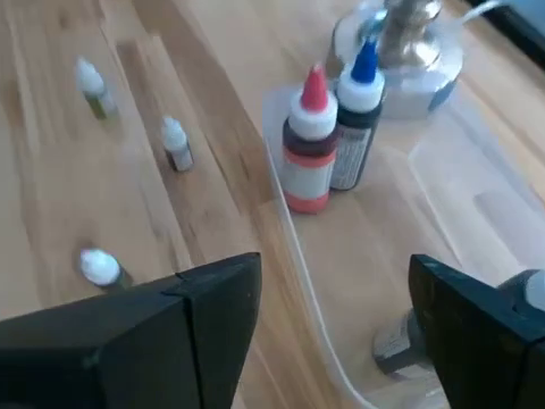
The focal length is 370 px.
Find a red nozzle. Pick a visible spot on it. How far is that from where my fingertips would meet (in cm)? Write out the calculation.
Where the fingertips would meet: pixel (342, 268), depth ≈ 10.9 cm
Red nozzle: pixel (315, 97), depth ≈ 20.7 cm
Forward = object depth - fingertip depth = 20.7 - 10.9 = 9.8 cm
Right of the fingertips ≈ -0.6 cm
Down from the fingertips ≈ -7.9 cm
Total distance = √(forward² + right² + down²) = √(9.8² + (-0.6)² + (-7.9)²) = 12.6 cm
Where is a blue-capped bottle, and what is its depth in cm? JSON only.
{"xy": [360, 85], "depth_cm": 22.0}
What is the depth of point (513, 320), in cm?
6.6
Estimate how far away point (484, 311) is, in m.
0.070
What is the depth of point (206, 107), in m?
0.328
